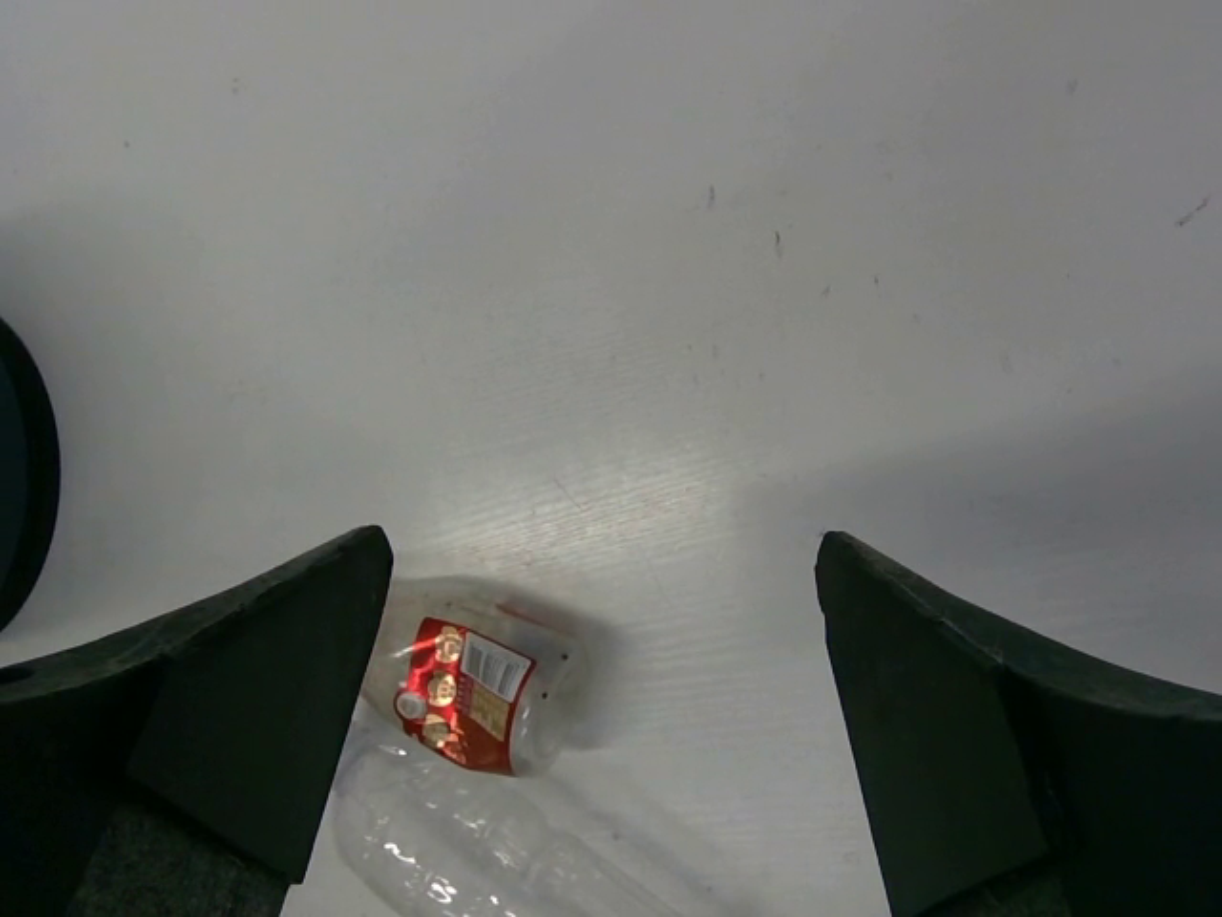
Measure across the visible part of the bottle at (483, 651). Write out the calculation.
True size ≈ 7.6 cm
Opposite edges: (452, 761), (502, 589)
Size in pixels = √((502 - 452)² + (761 - 589)²) = 179 px
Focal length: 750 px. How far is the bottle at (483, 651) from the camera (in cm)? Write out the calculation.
Depth = focal length · true size / size in pixels = 750 · 7.6 / 179 = 31.8 cm
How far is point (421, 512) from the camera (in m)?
0.358
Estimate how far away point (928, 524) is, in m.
0.288
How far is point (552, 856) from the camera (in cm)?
33.4
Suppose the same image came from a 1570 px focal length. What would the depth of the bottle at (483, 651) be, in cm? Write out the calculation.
Depth = focal length · true size / size in pixels = 1570 · 7.6 / 179 = 66.7 cm
